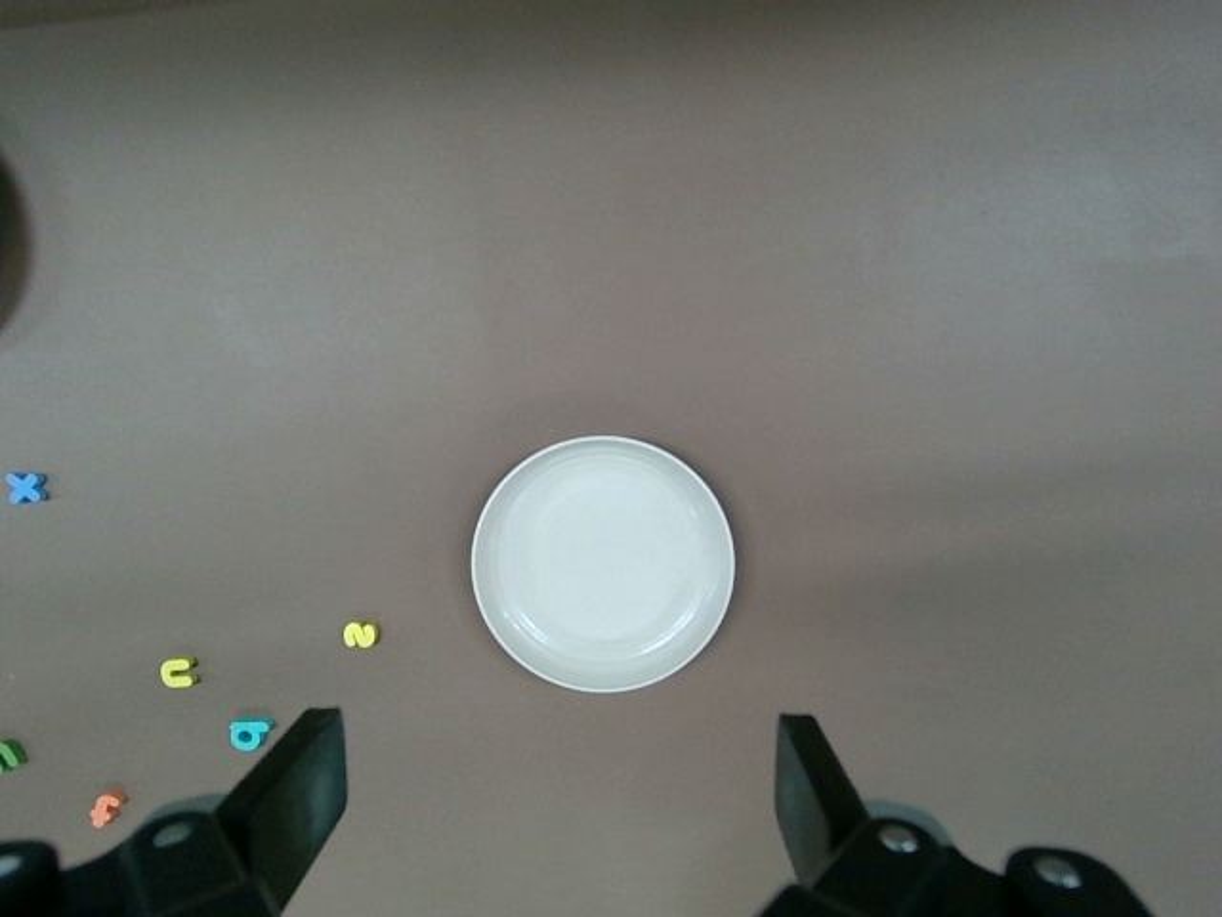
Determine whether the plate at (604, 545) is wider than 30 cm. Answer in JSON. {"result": false}
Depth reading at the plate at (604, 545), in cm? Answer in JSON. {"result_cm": 57}
